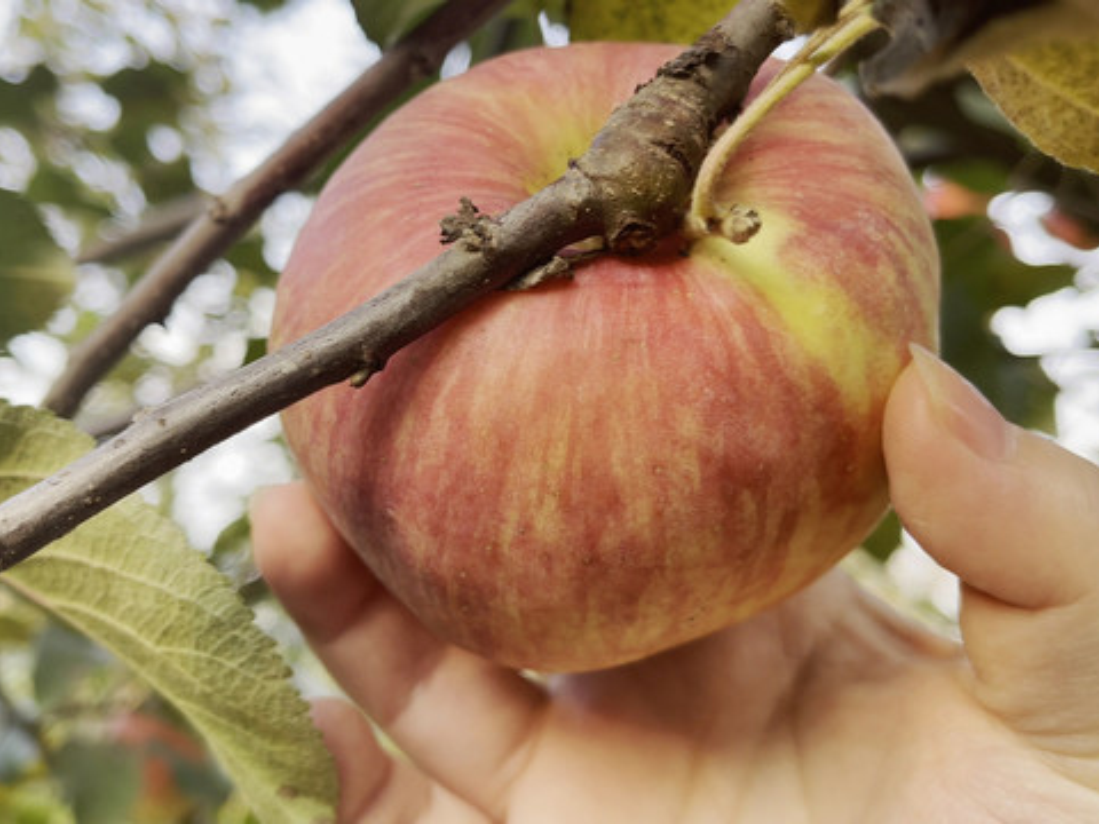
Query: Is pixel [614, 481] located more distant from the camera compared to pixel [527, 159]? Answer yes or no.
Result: No.
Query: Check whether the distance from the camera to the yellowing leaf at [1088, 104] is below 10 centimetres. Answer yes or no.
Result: No.
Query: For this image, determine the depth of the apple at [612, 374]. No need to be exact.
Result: 18 centimetres.
